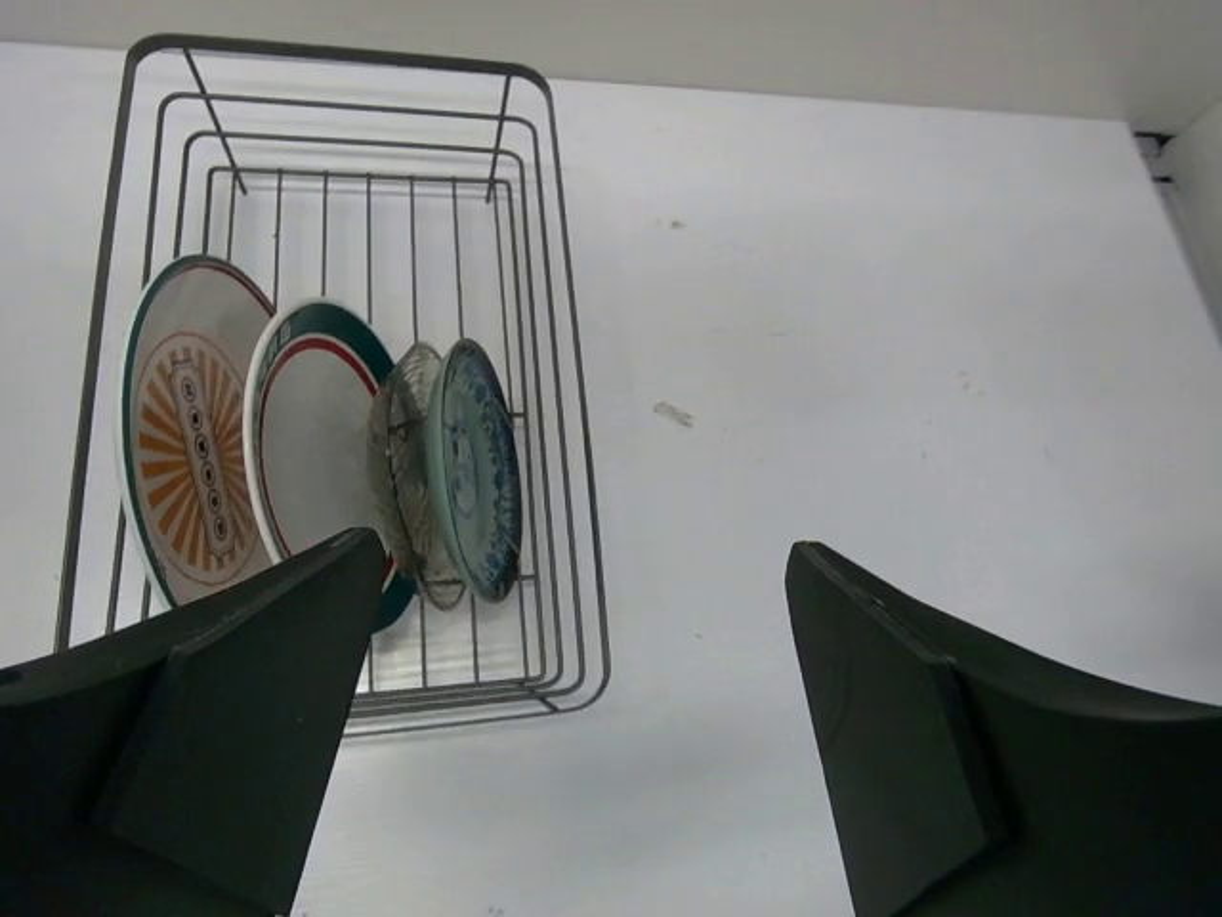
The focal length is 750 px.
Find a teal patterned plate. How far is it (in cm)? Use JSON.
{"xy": [468, 428], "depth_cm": 44.2}
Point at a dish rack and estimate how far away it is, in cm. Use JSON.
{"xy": [384, 182], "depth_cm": 56.3}
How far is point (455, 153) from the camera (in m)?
0.587
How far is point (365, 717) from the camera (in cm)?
44.2
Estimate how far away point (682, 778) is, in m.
0.471
